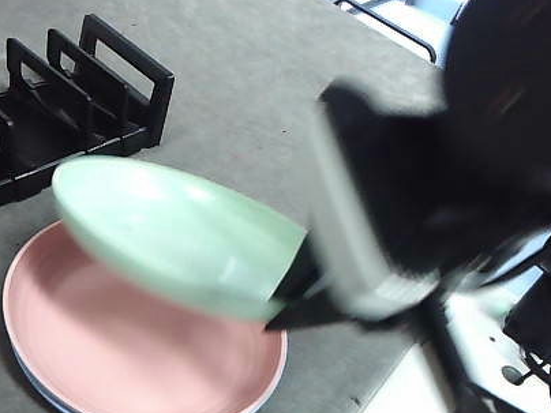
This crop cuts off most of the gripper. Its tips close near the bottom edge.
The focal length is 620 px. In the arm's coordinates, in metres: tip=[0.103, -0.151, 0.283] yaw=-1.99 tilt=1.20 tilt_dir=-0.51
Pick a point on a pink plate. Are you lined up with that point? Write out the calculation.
Pink plate: at (135, 340)
Spot straight below the gripper: below the picture
Offset right in the picture ≈ -0.013 m
Offset up in the picture ≈ 0.222 m
Picture right, in the arm's axes = (cos(yaw), sin(yaw)) = (cos(-1.99), sin(-1.99)) = (-0.407, -0.913)
Picture up, in the arm's axes = (-sin(yaw), cos(yaw)) = (0.913, -0.407)
Move = offset right × picture right + offset up × picture up = -0.013 × (-0.407, -0.913) + 0.222 × (0.913, -0.407) = (0.208, -0.078) m
Goal = tip + move = (0.103, -0.151) + (0.208, -0.078) = (0.311, -0.229) m
Length of the move = √(0.208² + (-0.078)²) = 0.222 m
Lined up (within 0.02 m)? 0.222 ≥ 0.02, so no
